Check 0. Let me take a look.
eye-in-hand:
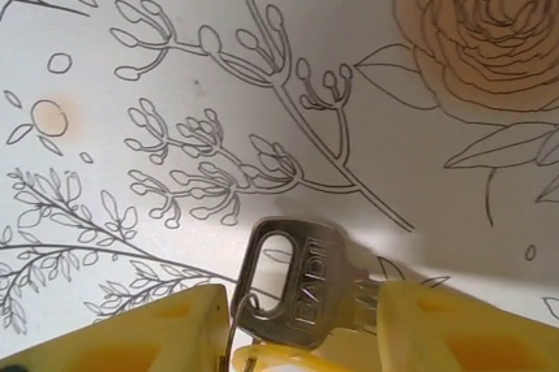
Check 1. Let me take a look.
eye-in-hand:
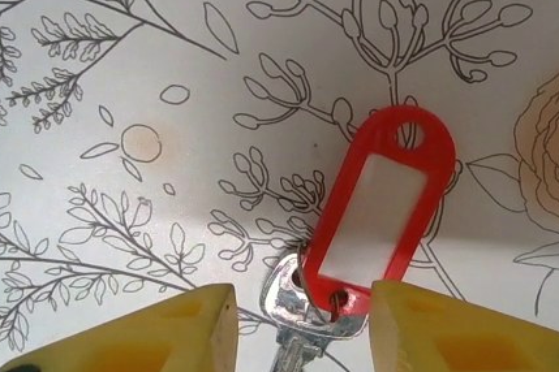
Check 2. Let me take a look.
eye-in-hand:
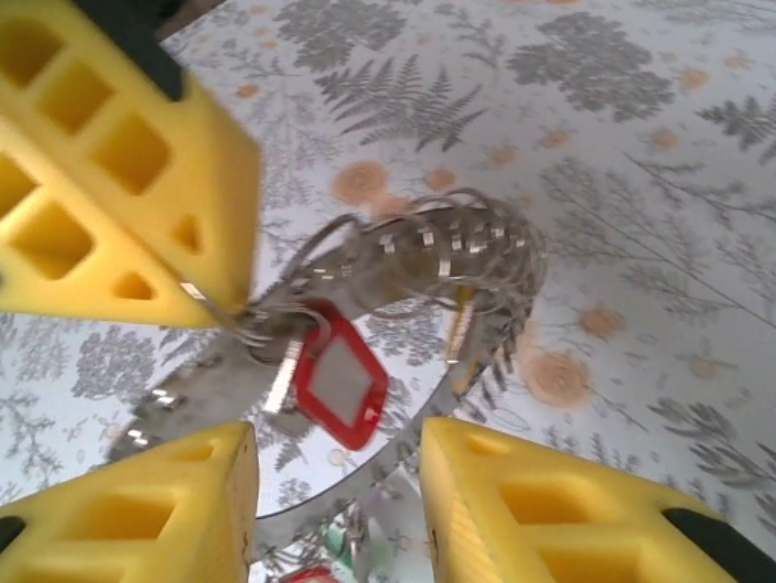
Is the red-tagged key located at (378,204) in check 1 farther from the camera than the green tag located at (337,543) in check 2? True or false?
False.

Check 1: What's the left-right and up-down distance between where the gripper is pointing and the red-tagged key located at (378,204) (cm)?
Right by 1.6cm / up by 0.8cm.

